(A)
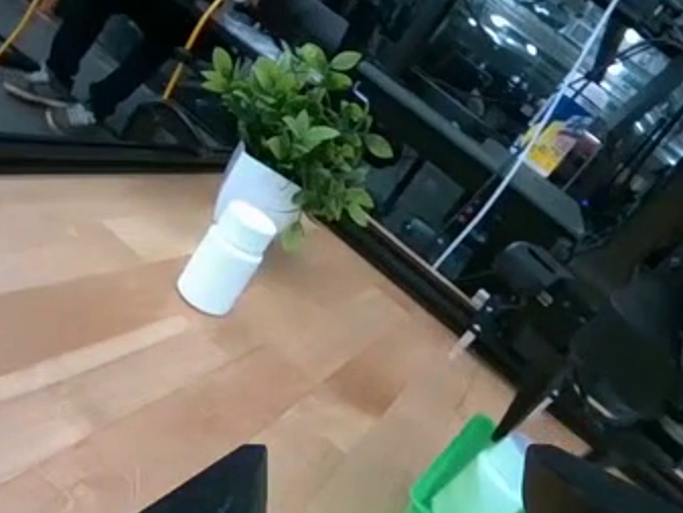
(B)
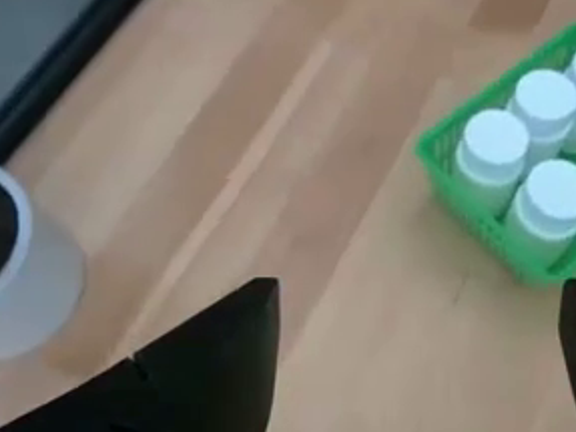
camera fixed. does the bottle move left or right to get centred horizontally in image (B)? left
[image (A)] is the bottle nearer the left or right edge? left
